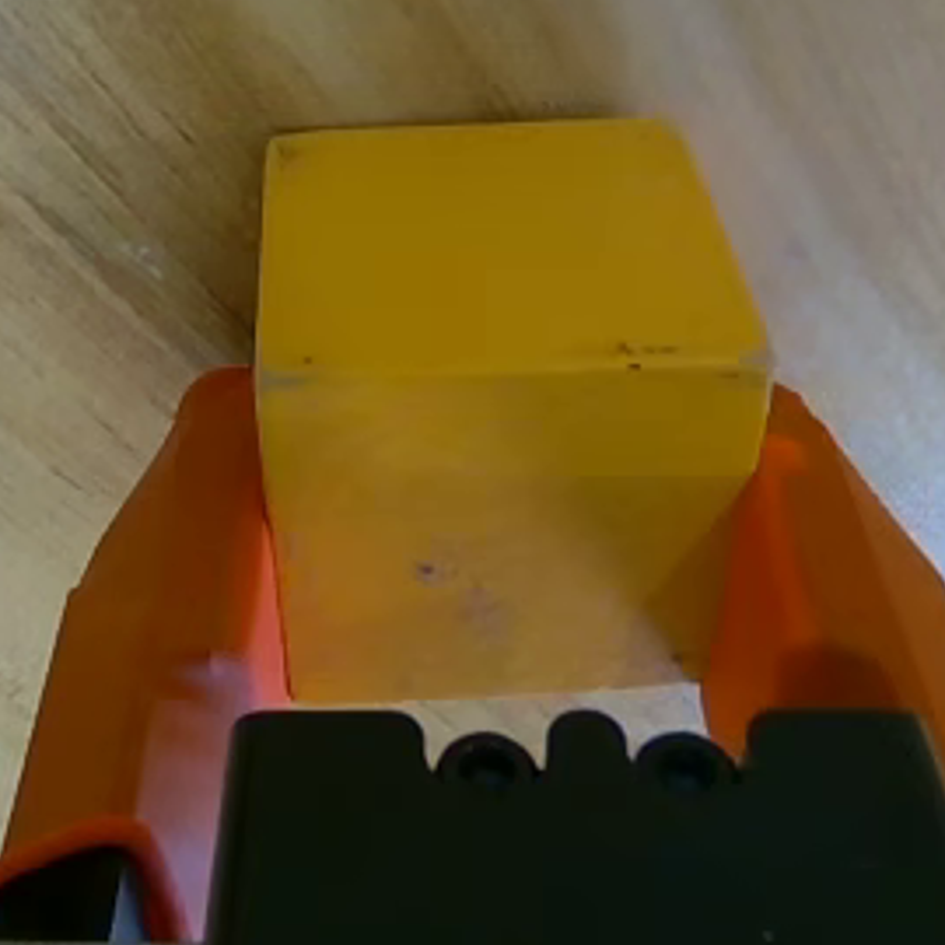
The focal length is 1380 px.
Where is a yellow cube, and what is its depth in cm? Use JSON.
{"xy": [516, 397], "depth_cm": 11.0}
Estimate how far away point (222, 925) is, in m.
0.070
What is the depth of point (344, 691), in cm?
13.4
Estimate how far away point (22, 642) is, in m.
0.171
